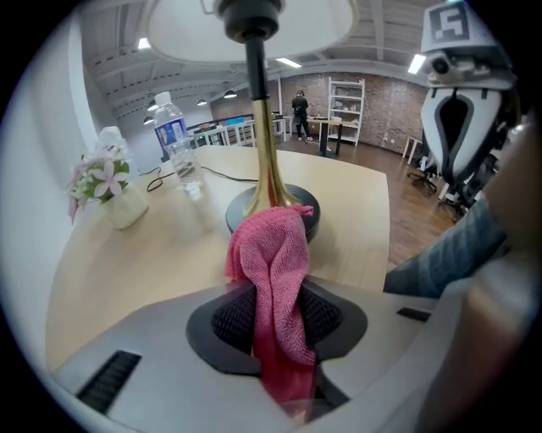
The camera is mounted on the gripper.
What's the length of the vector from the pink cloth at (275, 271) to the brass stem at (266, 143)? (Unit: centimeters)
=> 11.6
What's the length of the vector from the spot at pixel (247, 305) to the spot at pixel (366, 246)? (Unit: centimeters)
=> 15.0
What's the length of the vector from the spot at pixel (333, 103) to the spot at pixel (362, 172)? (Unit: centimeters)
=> 438.8
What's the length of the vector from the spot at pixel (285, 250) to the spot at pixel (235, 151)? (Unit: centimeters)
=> 53.1
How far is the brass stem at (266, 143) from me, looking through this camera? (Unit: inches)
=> 4.5
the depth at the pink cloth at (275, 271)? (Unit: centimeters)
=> 9.4
